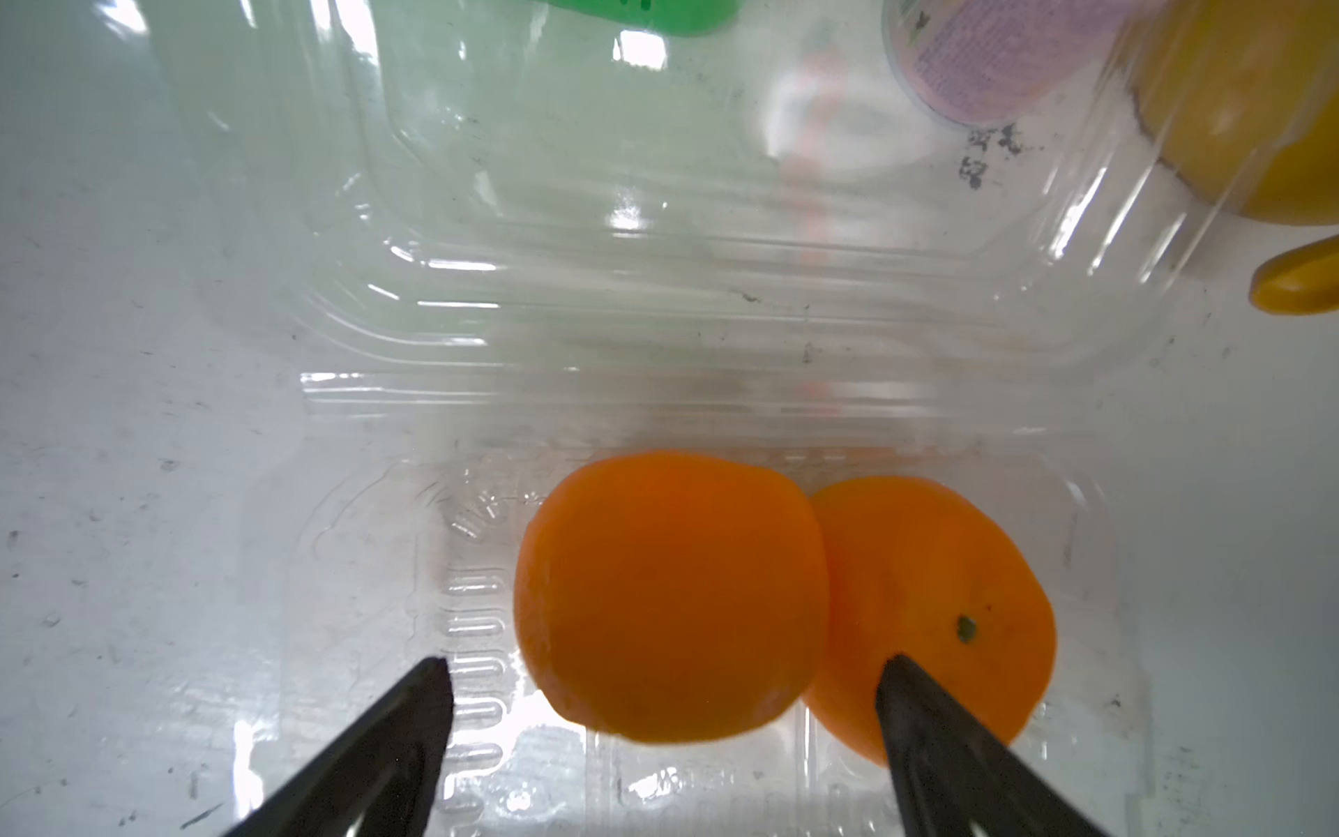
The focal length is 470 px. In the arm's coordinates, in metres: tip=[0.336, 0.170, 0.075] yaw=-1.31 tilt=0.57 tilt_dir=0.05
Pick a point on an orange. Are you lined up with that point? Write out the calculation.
Orange: pixel (936, 591)
Going straight down, the gripper lands at: (668, 681)
Offset right in the picture ~ 0.070 m
Offset up in the picture ~ 0.011 m
Picture right, in the arm's axes = (cos(yaw), sin(yaw)) = (cos(-1.31), sin(-1.31)) = (0.258, -0.966)
Picture up, in the arm's axes = (-sin(yaw), cos(yaw)) = (0.966, 0.258)
Move = offset right * picture right + offset up * picture up = 0.070 * (0.258, -0.966) + 0.011 * (0.966, 0.258) = (0.029, -0.065) m
New position = tip + move = (0.336, 0.170) + (0.029, -0.065) = (0.365, 0.105) m
Length of the move = sqrt(0.029**2 + (-0.065)**2) = 0.071 m
Lined up (within 0.02 m)? 0.071 >= 0.02, so no
